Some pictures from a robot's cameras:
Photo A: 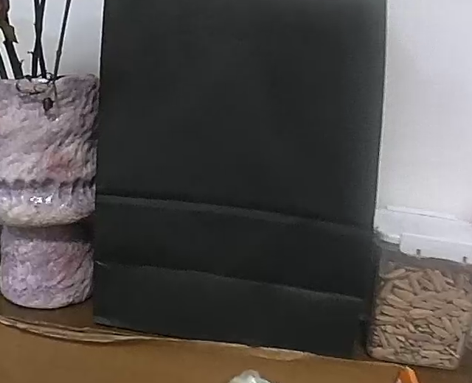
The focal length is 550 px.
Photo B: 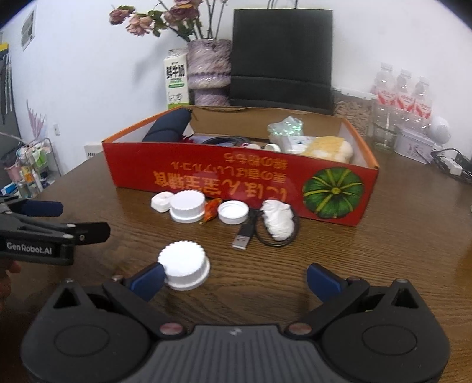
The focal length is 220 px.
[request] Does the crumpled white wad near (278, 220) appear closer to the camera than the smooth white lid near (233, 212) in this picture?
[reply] yep
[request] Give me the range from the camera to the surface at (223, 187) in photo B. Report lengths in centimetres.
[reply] about 23.2 centimetres
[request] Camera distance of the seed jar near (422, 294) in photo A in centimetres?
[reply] about 46.9 centimetres
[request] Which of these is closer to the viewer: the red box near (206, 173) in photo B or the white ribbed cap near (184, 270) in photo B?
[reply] the white ribbed cap
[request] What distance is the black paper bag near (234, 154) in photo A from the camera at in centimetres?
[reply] about 48.1 centimetres
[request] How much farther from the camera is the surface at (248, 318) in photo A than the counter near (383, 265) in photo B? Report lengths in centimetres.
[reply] 32.7 centimetres
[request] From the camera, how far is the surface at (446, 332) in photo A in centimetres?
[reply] about 47.3 centimetres
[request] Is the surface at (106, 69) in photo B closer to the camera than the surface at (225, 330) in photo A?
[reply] nope
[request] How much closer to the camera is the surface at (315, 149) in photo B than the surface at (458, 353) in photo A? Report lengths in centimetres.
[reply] 25.1 centimetres
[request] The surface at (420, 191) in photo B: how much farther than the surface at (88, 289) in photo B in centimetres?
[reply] about 20.8 centimetres
